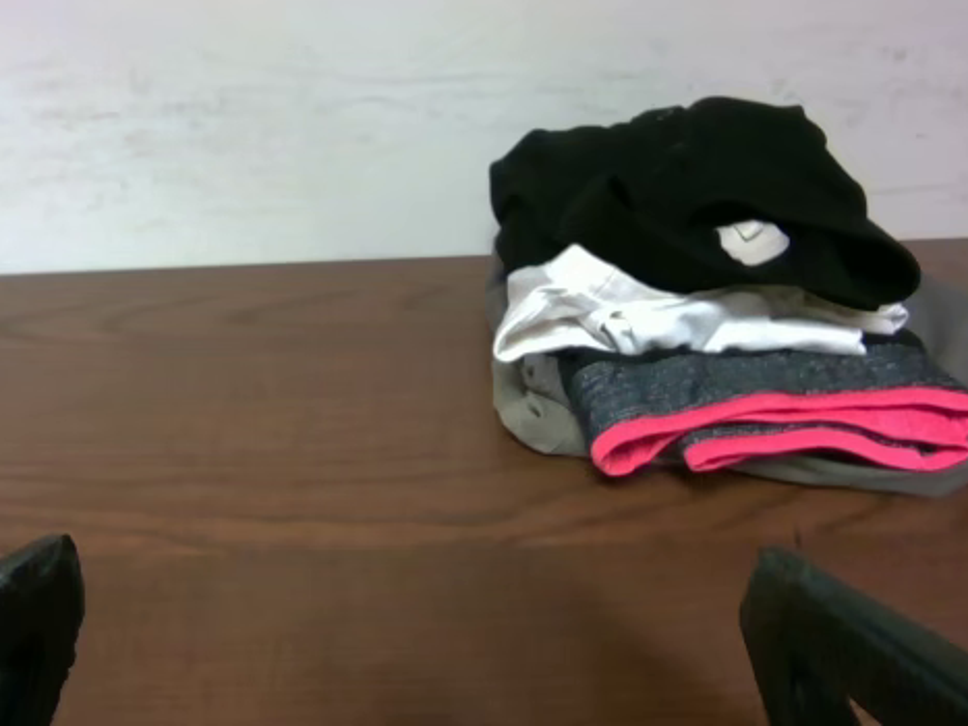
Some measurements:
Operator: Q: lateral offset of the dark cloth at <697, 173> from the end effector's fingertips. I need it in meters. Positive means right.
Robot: 0.156
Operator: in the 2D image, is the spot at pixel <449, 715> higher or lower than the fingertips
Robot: lower
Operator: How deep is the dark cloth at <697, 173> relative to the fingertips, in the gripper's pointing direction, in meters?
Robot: 0.308
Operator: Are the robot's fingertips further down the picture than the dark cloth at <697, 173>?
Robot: yes
